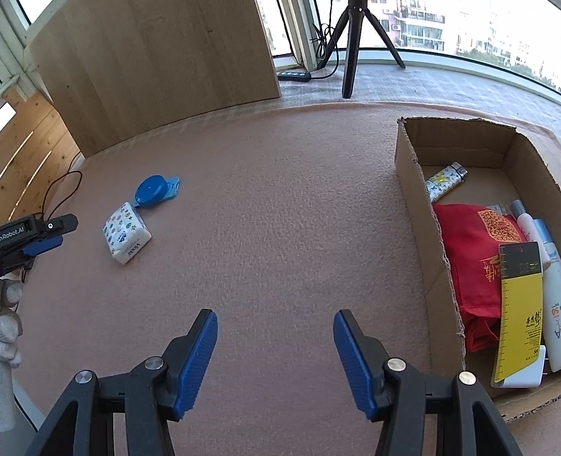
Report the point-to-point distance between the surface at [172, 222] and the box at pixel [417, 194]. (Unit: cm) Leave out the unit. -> 26.7
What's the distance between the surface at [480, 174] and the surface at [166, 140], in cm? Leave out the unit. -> 49.0
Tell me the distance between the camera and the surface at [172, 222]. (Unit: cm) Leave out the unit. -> 29.1
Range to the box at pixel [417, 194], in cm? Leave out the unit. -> 18.1
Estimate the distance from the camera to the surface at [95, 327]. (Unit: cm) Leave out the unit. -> 23.6
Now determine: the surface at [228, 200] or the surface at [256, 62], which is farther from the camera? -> surface at [256, 62]
